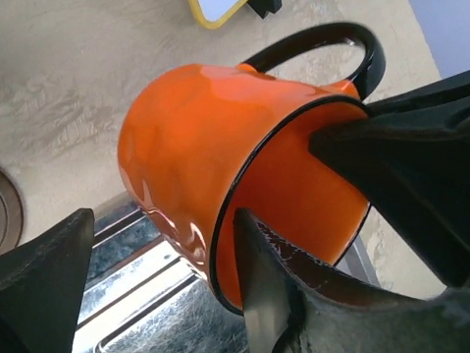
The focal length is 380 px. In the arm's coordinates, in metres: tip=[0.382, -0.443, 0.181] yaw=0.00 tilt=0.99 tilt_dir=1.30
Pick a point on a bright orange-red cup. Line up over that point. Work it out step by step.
Bright orange-red cup: at (213, 141)
Spot straight below the gripper: (163, 216)
Gap right in the image: about 0.007 m
Gap up in the image: about 0.026 m
Image right, in the arm's axes = (cos(yaw), sin(yaw)) = (cos(0.00), sin(0.00)) = (1.000, 0.000)
Image up, in the arm's axes = (-sin(yaw), cos(yaw)) = (0.000, 1.000)
Move = gap right * image right + gap up * image up = 0.007 * (1.000, 0.000) + 0.026 * (0.000, 1.000) = (0.007, 0.026) m
New position = tip + move = (0.382, -0.443) + (0.007, 0.026) = (0.389, -0.417) m
Distance to move = sqrt(0.007^2 + 0.026^2) = 0.027 m
Lined up already (within 0.02 m)? 0.027 >= 0.02, so no
